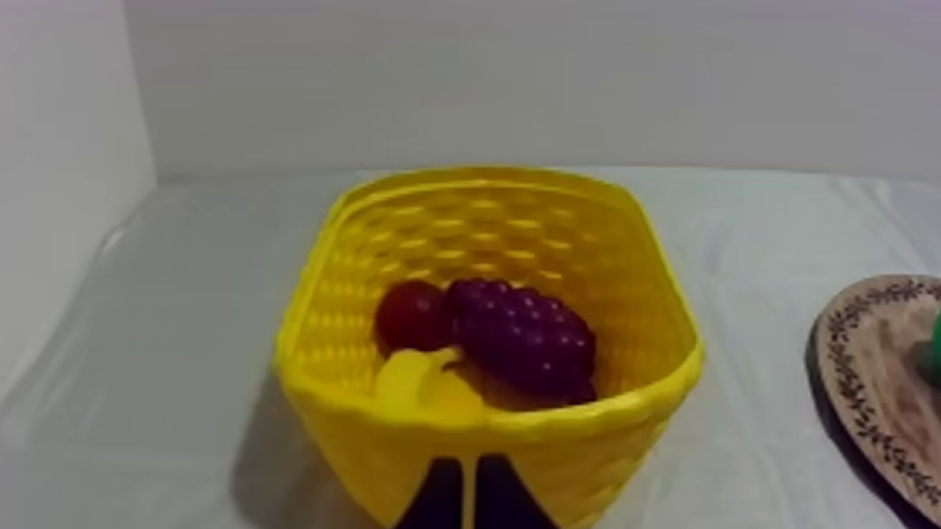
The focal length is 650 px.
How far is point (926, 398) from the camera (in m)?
0.35
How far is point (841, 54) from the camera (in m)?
0.58
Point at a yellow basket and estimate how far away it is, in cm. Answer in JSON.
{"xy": [375, 447], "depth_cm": 25.0}
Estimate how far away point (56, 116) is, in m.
0.46
